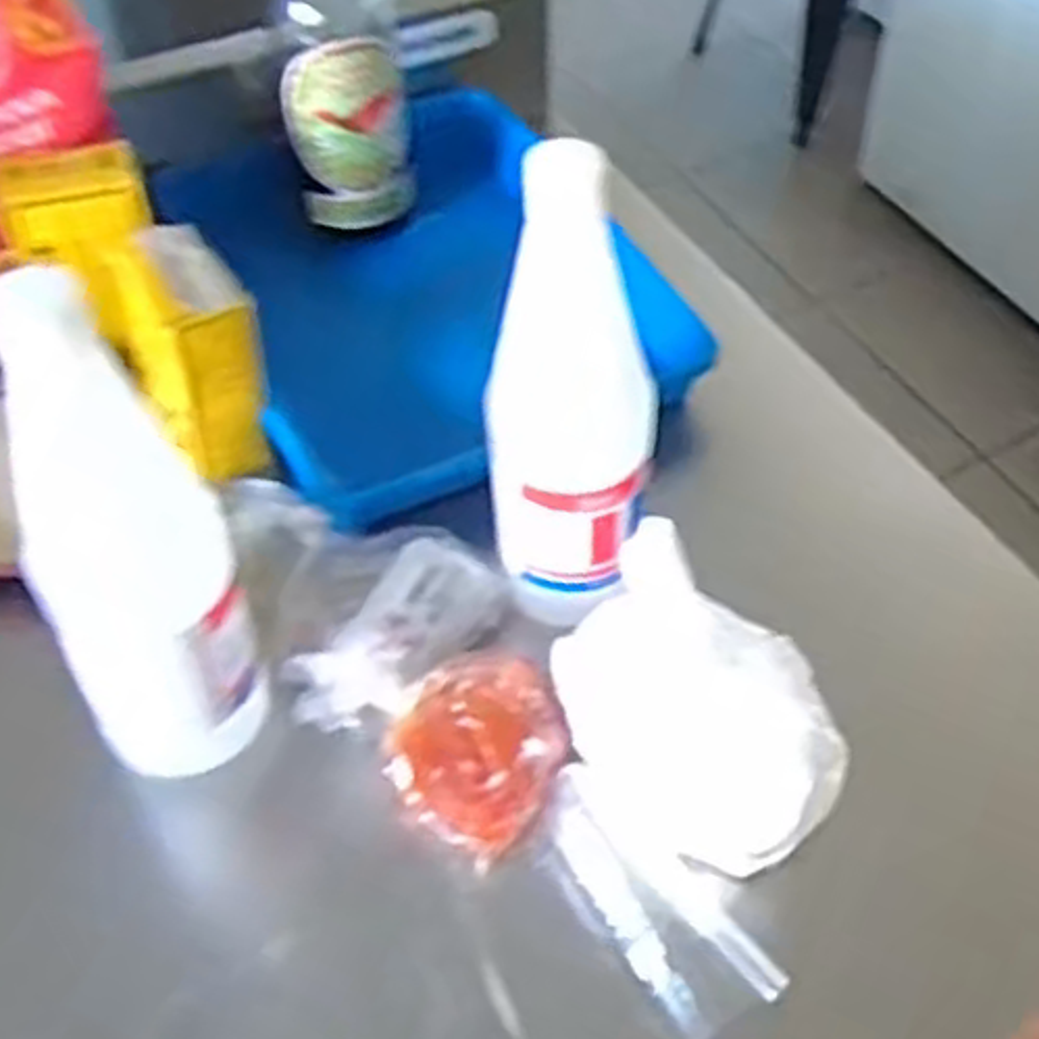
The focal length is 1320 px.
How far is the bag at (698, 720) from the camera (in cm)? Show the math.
Opposite edges: (591, 611), (814, 832)
True span ≈ 13.5 cm
Span in pixels = √((814 - 591)² + (832 - 611)²) = 314 px
Distance from the camera = focal length · true span / span in pixels = 1320 · 13.5 / 314 = 56.8 cm
